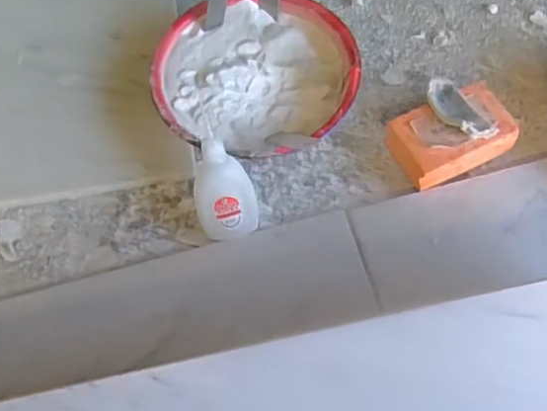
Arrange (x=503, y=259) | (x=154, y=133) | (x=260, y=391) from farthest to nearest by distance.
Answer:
(x=154, y=133)
(x=503, y=259)
(x=260, y=391)

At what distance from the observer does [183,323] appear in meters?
0.437

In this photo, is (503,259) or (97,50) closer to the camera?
(503,259)

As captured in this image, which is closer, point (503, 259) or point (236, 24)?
point (503, 259)

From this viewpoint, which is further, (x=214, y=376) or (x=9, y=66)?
(x=9, y=66)

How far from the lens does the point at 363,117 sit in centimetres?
51.3

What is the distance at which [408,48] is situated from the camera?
54.1 centimetres

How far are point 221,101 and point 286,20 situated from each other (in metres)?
0.101

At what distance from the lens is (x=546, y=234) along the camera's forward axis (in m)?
0.448

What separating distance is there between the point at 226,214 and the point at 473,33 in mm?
292

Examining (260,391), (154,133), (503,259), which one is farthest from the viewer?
(154,133)

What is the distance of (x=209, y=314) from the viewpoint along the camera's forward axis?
1.445ft

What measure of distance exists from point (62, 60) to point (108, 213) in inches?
5.83

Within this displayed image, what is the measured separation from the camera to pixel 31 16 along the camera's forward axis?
541mm

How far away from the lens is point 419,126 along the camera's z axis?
46.8 centimetres

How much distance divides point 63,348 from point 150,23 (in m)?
0.296

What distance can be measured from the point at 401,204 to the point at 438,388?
0.163 m

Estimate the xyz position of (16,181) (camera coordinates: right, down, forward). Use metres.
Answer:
(-0.208, -0.020, 0.494)

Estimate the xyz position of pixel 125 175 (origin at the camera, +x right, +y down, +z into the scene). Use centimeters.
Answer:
(-12.0, -2.5, 49.2)

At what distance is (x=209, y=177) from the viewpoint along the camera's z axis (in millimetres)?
439

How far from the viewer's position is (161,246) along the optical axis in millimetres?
469

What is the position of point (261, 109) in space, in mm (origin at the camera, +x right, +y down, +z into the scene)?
(-10, -79, 487)

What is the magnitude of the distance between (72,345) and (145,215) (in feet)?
0.374
